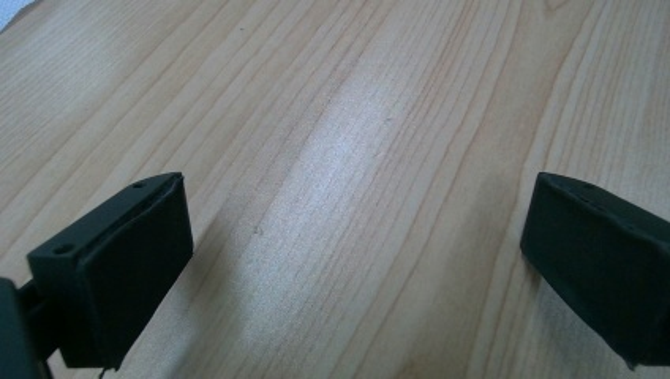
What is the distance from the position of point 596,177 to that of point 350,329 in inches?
3.50

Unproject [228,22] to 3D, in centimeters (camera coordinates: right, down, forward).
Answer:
(-4.3, -6.8, 13.9)

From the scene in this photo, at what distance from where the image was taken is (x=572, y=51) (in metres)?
0.127

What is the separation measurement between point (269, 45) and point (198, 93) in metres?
0.033

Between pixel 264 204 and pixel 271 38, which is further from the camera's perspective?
pixel 271 38

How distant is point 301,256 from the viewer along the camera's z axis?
0.099 meters

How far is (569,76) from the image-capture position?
0.400ft

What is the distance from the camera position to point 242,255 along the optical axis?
0.100 metres

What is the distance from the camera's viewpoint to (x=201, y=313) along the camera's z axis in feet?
0.308

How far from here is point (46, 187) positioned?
0.366 ft

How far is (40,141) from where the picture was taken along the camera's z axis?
119 millimetres

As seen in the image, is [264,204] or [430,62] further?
[430,62]

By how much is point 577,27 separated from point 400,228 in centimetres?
10.9

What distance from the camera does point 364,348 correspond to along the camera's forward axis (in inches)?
3.51

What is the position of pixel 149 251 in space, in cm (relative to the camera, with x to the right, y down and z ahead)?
(-3.9, 1.3, 7.2)

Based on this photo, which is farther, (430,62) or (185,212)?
(430,62)

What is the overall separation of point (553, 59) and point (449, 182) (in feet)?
0.219

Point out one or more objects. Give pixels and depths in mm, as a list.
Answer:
- table (332,119): 118 mm
